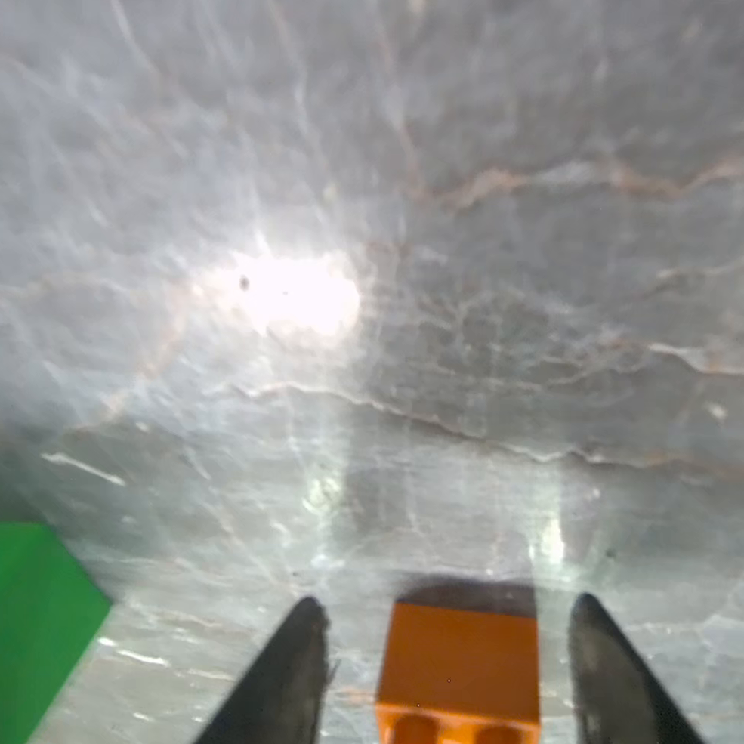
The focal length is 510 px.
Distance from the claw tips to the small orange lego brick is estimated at 13 mm.
